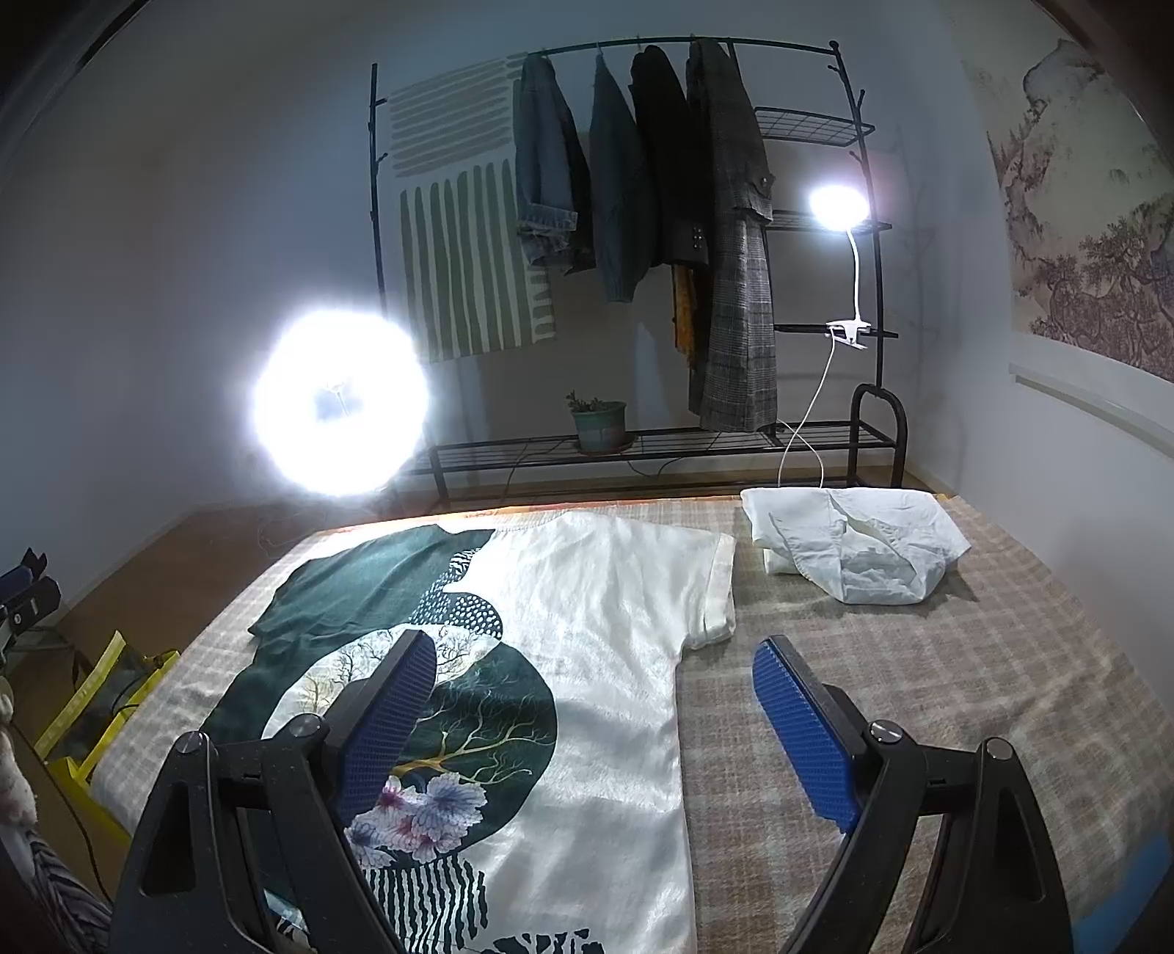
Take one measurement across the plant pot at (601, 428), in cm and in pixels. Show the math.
True span ≈ 12.9 cm
Opposite edges: (578, 431), (625, 423)
Apparent span = √((625 - 578)² + (431 - 423)²) = 48 px
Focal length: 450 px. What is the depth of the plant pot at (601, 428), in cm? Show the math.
Distance = focal length · true span / apparent span = 450 · 12.9 / 48 = 120.9 cm
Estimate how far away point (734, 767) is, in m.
0.257
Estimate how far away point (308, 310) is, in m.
1.433
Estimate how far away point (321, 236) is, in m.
1.286
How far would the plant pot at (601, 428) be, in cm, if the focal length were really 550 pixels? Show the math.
Distance = focal length · true span / apparent span = 550 · 12.9 / 48 = 147.8 cm
